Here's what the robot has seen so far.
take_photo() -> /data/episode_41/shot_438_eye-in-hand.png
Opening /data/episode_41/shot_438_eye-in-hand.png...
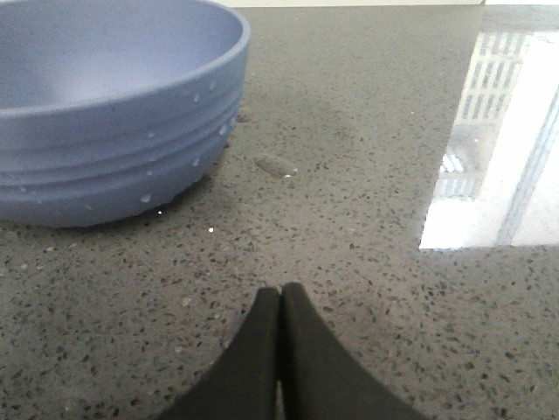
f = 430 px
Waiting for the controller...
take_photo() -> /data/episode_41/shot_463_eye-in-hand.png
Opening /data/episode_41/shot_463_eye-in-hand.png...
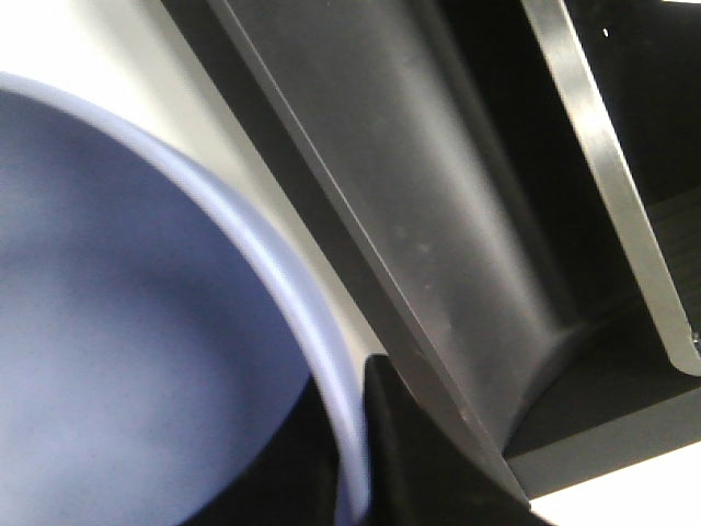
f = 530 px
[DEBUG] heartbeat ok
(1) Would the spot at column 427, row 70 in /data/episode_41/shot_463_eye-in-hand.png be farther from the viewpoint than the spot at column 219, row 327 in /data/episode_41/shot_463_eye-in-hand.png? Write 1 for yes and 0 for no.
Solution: 1
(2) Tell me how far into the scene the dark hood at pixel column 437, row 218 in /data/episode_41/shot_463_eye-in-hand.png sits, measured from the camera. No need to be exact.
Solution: 30 centimeters
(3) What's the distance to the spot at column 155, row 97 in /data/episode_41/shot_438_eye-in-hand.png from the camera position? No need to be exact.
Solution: 13 centimeters
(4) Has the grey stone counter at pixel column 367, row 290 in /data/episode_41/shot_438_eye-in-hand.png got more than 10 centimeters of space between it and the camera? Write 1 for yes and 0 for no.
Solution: 1
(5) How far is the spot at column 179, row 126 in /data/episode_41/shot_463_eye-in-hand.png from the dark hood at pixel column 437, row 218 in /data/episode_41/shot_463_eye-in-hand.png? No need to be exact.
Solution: 16 centimeters
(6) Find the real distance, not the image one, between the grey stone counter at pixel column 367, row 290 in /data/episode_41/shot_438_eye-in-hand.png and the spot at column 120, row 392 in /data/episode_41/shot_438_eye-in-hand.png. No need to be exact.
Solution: 9 centimeters
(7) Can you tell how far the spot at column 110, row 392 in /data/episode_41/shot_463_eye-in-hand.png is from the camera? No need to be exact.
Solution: 16 centimeters
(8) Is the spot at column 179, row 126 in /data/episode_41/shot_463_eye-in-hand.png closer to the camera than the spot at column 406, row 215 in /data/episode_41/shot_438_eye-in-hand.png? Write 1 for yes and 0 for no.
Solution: 0
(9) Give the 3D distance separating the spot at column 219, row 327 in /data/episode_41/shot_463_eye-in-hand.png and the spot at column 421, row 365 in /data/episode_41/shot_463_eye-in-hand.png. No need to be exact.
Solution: 17 centimeters
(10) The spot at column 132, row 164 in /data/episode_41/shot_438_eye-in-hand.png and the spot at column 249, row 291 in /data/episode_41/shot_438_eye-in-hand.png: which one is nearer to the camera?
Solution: the spot at column 132, row 164 in /data/episode_41/shot_438_eye-in-hand.png
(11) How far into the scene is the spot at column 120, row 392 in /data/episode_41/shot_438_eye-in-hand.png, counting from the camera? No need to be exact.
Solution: 13 centimeters
